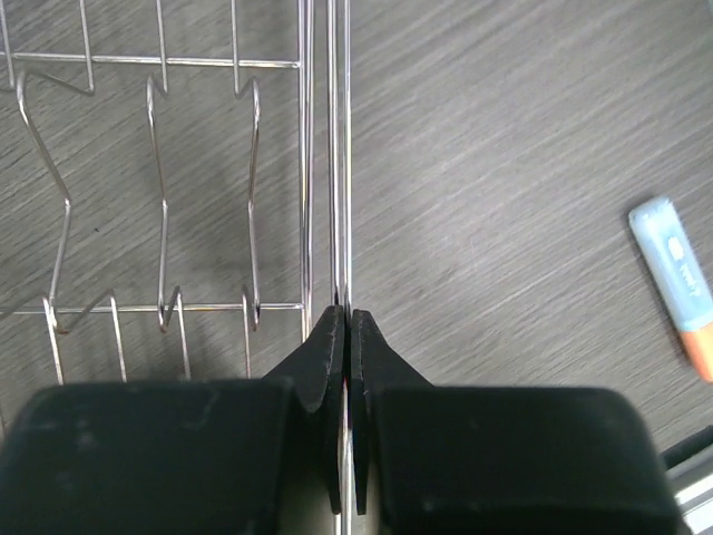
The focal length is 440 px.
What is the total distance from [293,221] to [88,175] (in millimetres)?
102

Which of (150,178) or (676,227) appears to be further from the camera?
(676,227)

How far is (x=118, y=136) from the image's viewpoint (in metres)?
0.209

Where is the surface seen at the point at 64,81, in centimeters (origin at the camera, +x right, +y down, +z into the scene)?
(-13.6, -8.6, 20.0)

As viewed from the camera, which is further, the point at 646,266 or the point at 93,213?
the point at 646,266

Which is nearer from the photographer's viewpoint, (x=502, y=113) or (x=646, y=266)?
(x=502, y=113)

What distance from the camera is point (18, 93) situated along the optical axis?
0.657ft

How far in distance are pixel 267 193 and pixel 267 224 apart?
1.6cm

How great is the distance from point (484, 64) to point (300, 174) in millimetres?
108

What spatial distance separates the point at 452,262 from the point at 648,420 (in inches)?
6.81

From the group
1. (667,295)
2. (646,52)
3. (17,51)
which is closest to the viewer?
(17,51)

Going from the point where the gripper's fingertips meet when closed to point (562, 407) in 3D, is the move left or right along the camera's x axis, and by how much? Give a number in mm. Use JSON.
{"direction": "right", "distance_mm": 18}

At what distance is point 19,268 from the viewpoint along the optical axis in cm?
21.8

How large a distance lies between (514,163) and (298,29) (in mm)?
129

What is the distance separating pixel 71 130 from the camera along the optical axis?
8.13 inches

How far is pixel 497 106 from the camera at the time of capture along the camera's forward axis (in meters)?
0.224

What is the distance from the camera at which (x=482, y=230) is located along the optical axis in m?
0.238

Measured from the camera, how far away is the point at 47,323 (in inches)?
8.88

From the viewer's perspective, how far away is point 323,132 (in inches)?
8.61

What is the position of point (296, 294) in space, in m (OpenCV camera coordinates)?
(-0.033, 0.015, 0.236)

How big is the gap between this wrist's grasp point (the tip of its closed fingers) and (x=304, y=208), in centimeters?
9.3

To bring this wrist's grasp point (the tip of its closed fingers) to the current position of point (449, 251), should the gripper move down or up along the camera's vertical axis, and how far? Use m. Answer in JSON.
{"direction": "up", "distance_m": 0.027}

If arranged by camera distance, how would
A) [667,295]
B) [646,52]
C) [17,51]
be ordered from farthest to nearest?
[667,295] → [646,52] → [17,51]

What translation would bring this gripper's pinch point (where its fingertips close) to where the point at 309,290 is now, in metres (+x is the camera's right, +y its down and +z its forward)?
(-0.024, -0.005, 0.085)

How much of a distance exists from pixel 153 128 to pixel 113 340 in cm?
11.3

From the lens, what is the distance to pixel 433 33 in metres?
0.213

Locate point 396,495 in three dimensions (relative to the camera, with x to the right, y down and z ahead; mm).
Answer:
(3, 16, 30)
